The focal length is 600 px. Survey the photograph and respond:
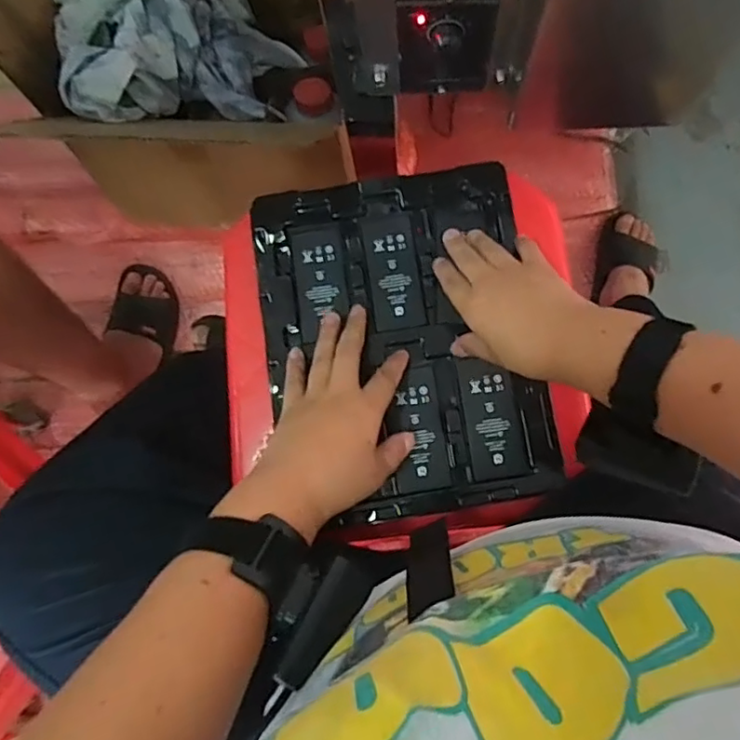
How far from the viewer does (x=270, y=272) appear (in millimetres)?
504

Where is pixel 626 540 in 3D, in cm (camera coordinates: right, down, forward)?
(14.0, 9.2, 32.4)

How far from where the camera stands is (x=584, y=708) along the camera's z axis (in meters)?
0.20

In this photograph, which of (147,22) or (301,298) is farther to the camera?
(147,22)

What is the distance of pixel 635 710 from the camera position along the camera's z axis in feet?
0.61

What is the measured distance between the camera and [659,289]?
0.97m

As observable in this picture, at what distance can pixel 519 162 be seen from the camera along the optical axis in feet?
3.24

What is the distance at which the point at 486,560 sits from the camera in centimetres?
34.0

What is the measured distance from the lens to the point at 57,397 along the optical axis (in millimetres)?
1062

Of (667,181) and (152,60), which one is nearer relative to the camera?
(152,60)

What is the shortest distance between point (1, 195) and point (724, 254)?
4.217 ft

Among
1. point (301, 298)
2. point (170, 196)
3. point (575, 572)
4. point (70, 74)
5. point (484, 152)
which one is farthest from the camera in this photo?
point (484, 152)

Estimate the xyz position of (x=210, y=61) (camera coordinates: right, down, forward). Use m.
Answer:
(-0.197, -0.384, 0.734)

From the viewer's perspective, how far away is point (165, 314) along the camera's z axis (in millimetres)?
1025

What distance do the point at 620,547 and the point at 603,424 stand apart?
0.07 meters

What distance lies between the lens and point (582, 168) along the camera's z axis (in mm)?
980

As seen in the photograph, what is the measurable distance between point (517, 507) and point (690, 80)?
3.046 ft

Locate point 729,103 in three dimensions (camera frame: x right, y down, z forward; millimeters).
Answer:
(653, -484, 1010)

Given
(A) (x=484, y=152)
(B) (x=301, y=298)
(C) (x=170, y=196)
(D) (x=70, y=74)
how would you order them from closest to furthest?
(B) (x=301, y=298)
(D) (x=70, y=74)
(C) (x=170, y=196)
(A) (x=484, y=152)

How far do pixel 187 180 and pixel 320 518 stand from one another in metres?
0.65

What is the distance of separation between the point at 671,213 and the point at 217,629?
1018 millimetres

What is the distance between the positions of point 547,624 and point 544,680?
0.02 m
